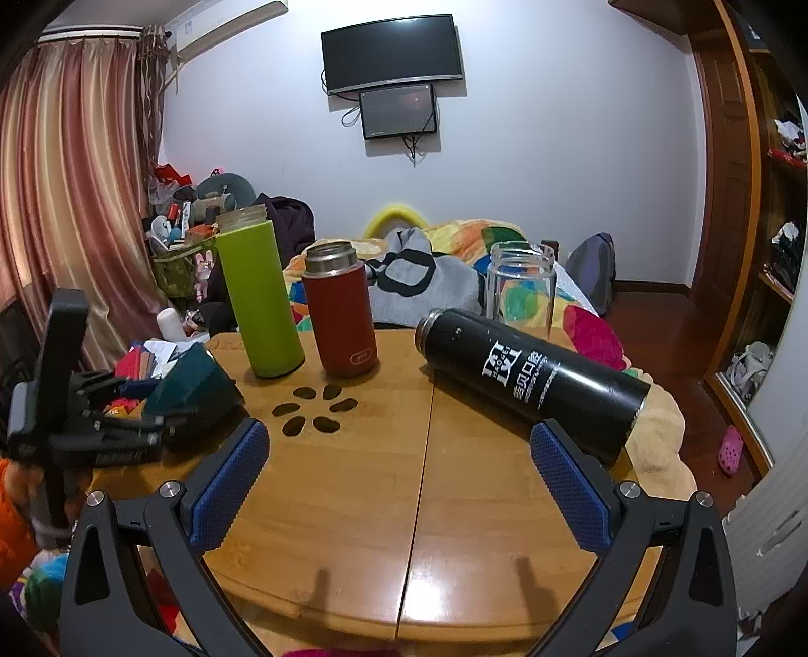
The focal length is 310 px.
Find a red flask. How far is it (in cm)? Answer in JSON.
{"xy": [335, 283], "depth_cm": 26.7}
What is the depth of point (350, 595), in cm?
12.4
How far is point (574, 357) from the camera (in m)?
0.196
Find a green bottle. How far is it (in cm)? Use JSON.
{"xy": [245, 242], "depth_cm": 26.2}
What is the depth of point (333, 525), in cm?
16.7
